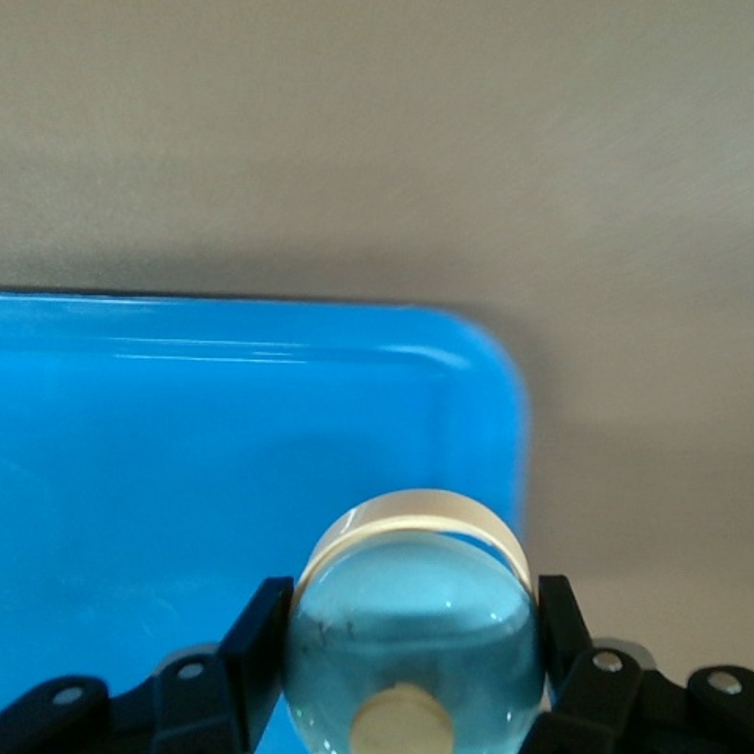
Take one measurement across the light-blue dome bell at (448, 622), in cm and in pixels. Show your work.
Real size ~ 5.4 cm
Edge pixels: (289, 622), (538, 622)
Size in pixels = 538 - 289 = 249 px
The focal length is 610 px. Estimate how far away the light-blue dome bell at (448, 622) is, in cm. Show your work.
Distance from the camera = focal length * real size / size in pixels = 610 * 5.4 / 249 = 13.2 cm
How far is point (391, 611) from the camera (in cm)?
12.2
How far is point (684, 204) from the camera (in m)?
0.214
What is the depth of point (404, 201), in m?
0.212
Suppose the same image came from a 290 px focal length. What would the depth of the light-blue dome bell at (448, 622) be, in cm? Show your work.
Distance from the camera = focal length * real size / size in pixels = 290 * 5.4 / 249 = 6.3 cm
